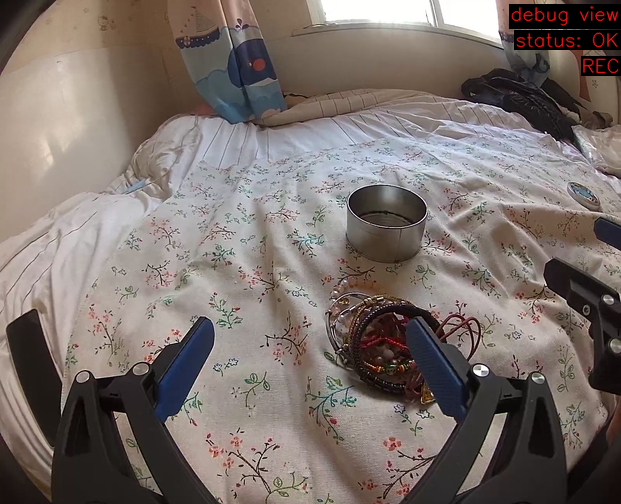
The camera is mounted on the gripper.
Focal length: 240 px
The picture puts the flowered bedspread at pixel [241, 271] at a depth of 28.8 cm.
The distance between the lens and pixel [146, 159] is 59.8 cm.
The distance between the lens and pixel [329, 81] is 89.1 cm.
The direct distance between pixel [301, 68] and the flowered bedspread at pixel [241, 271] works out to 103.3 cm.
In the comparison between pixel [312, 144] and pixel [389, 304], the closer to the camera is pixel [389, 304].
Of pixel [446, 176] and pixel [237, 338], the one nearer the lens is pixel [237, 338].
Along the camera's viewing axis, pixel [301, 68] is 85.5 cm out.
